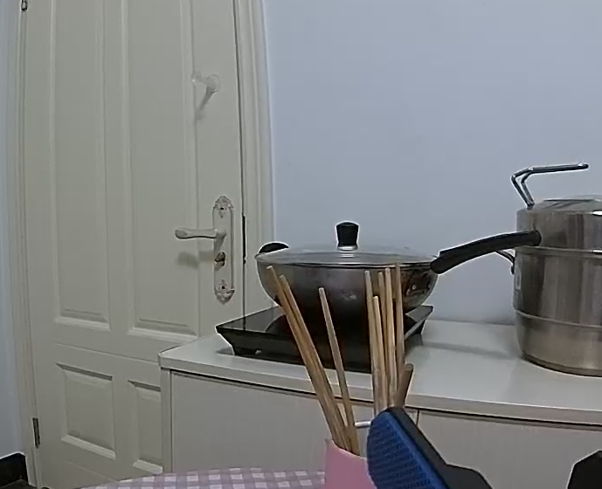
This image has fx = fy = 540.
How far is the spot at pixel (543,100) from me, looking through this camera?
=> Around 100.7 centimeters.
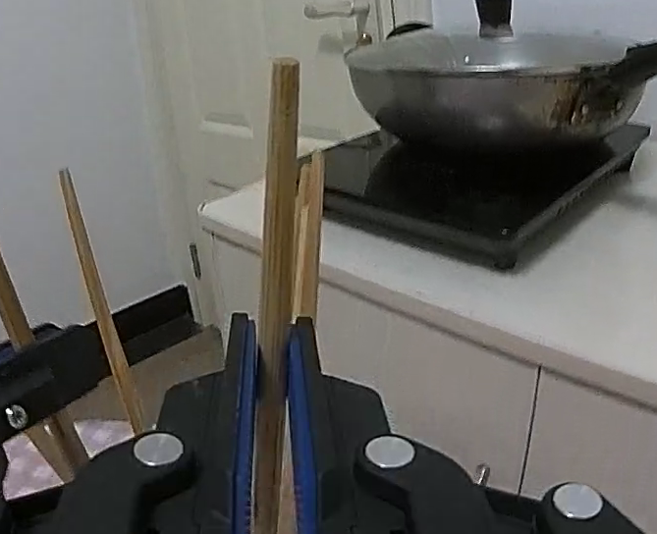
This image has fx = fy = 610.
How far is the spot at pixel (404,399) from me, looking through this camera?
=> Around 48.7 centimeters.
